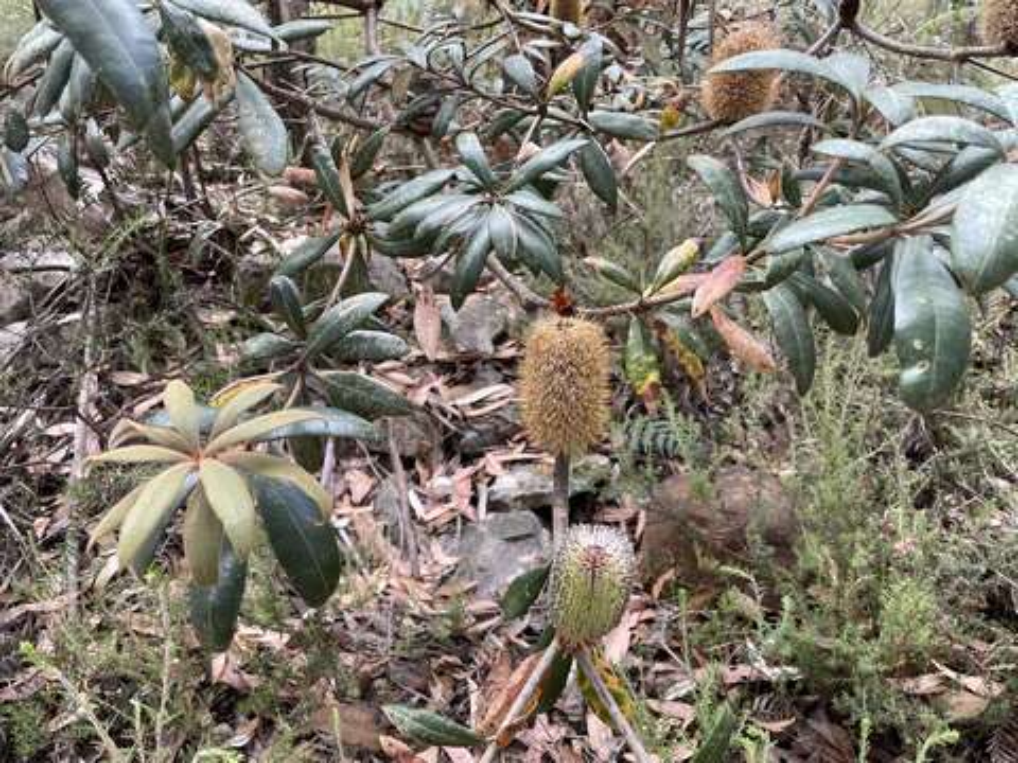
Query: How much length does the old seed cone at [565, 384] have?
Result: Around 0.12 m, longest side.
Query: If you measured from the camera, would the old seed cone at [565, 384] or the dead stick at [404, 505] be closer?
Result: The old seed cone is closer.
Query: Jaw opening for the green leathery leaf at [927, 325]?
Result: That'd be about 0.05 m.
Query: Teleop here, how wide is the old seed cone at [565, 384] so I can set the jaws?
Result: Close to 0.07 m.
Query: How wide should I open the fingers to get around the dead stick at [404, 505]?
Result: roughly 0.01 m
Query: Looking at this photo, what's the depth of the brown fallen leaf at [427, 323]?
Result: About 1.51 m from the camera.
